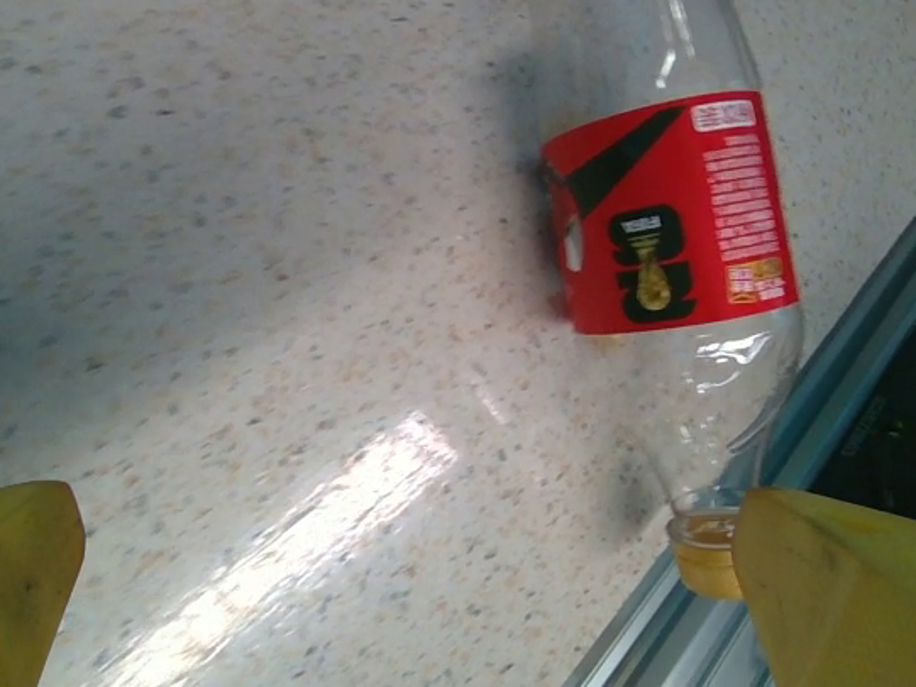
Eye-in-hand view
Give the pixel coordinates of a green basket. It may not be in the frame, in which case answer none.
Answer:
none
Give the pixel coordinates of the yellow cap. It may not be in the frame, in which case answer none.
Answer:
[701, 544]
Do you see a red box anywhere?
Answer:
no
Determine how far the end effector tips are from the aluminium rail at [871, 383]. Roughly is fine. Spell it out. It may not be in the frame, in which case answer none.
Answer:
fourteen inches
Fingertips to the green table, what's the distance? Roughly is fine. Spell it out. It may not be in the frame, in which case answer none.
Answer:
none
